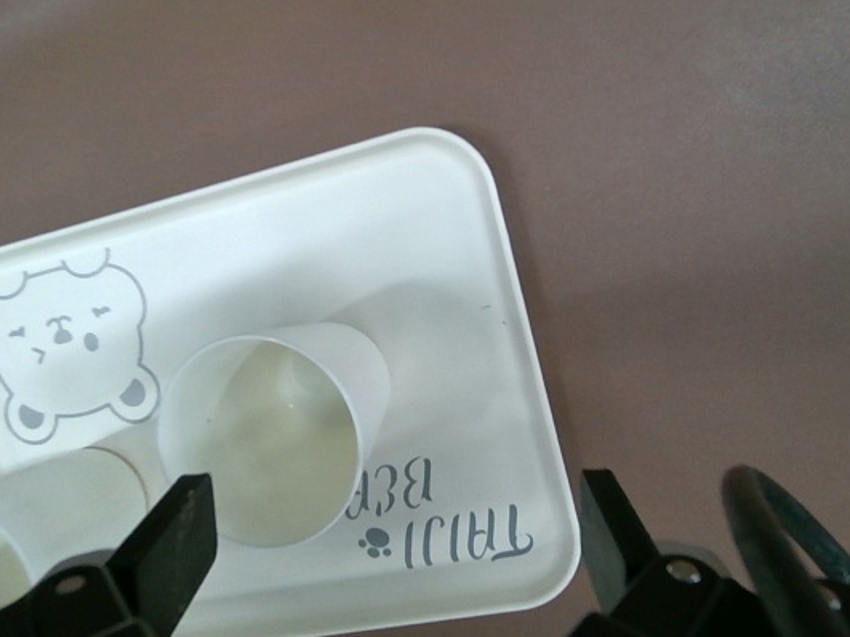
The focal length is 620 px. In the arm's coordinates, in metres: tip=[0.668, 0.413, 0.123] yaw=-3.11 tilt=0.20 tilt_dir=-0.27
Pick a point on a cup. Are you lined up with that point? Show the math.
Cup: pixel (276, 412)
Spot straight below the gripper: (462, 372)
Offset right in the picture ≈ -0.083 m
Offset up in the picture ≈ -0.015 m
Picture right, in the arm's axes = (cos(yaw), sin(yaw)) = (cos(-3.11), sin(-3.11)) = (-1.000, -0.032)
Picture up, in the arm's axes = (-sin(yaw), cos(yaw)) = (0.032, -1.000)
Move = offset right × picture right + offset up × picture up = -0.083 × (-1.000, -0.032) + (-0.015) × (0.032, -1.000) = (0.083, 0.018) m
Goal = tip + move = (0.668, 0.413) + (0.083, 0.018) = (0.751, 0.431) m
Length of the move = √(0.083² + 0.018²) = 0.085 m
Lined up (within 0.02 m)? 0.085 ≥ 0.02, so no
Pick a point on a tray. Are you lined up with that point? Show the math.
Tray: pixel (378, 236)
Spot straight below the gripper: (462, 372)
Offset right in the picture ≈ -0.037 m
Offset up in the picture ≈ 0.062 m
Picture right, in the arm's axes = (cos(yaw), sin(yaw)) = (cos(-3.11), sin(-3.11)) = (-1.000, -0.032)
Picture up, in the arm's axes = (-sin(yaw), cos(yaw)) = (0.032, -1.000)
Move = offset right × picture right + offset up × picture up = -0.037 × (-1.000, -0.032) + 0.062 × (0.032, -1.000) = (0.039, -0.061) m
Goal = tip + move = (0.668, 0.413) + (0.039, -0.061) = (0.707, 0.352) m
Length of the move = √(0.039² + (-0.061)²) = 0.072 m
Lined up (within 0.02 m)? 0.072 ≥ 0.02, so no
